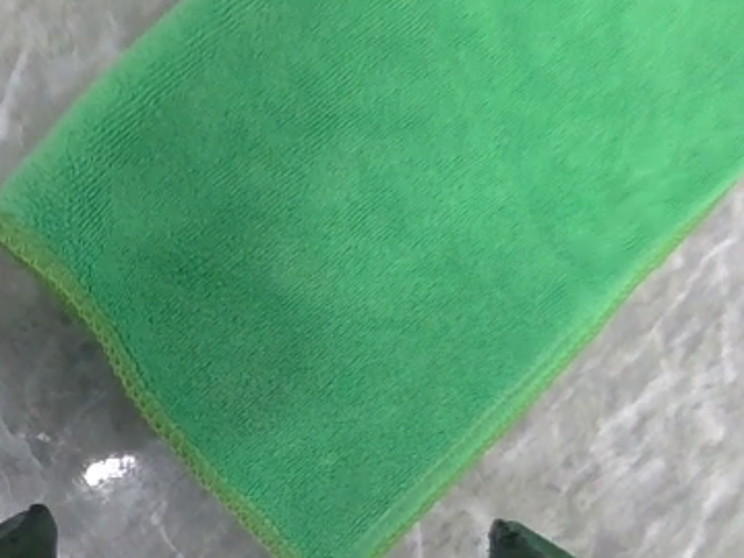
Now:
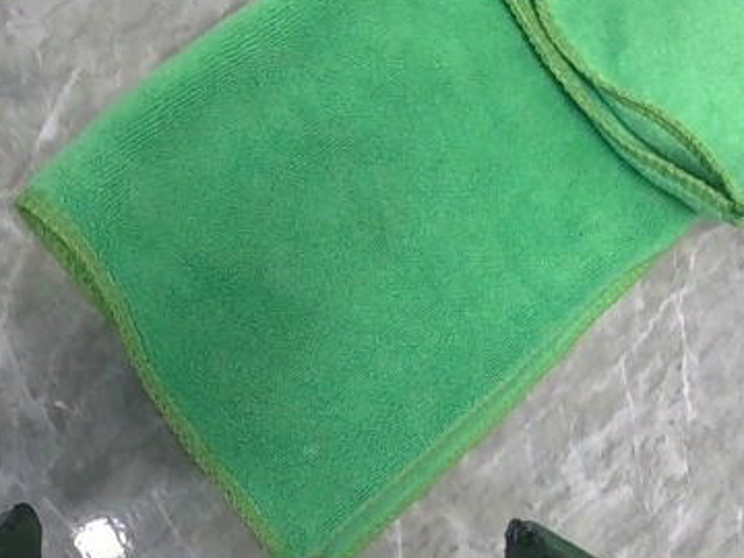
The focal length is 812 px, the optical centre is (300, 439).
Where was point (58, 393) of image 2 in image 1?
[40, 426]
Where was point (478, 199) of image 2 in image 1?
[500, 164]
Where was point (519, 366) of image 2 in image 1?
[546, 347]
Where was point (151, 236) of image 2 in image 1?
[129, 246]
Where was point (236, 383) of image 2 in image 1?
[236, 399]
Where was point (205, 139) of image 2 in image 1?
[183, 125]
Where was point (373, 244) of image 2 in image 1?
[381, 229]
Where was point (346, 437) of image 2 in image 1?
[358, 443]
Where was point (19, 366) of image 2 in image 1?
out of view
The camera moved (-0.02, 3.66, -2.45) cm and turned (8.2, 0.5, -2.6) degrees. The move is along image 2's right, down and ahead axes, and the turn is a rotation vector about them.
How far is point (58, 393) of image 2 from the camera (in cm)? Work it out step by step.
In image 1: (40, 426)
Lens distortion: small
With the camera's turn undone = (40, 426) rotated by (-8.2, -0.5, 2.6) degrees = (29, 531)
Parallax in y = 531 − 393 = 138 px
Pixels from centre = 531 − 439 = 92 px
Depth = (focal length × move down − pixels from centre × move ahead) ÷ parallax = (812 × 3.66 − 92 × (-2.45)) ÷ 138 = (2971.92 − (-225.4)) ÷ 138 = 3197.32 ÷ 138 = 23.2 cm
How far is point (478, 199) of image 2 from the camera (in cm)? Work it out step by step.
In image 1: (500, 164)
Lens distortion: small
With the camera's turn undone = (500, 164) rotated by (-8.2, -0.5, 2.6) degrees = (495, 297)
Parallax in y = 297 − 199 = 98 px
Pixels from centre = 297 − 439 = -142 px
Depth = (focal length × move down − pixels from centre × move ahead) ÷ parallax = (812 × 3.66 − (-142) × (-2.45)) ÷ 98 = (2971.92 − 347.9) ÷ 98 = 2624.02 ÷ 98 = 26.8 cm
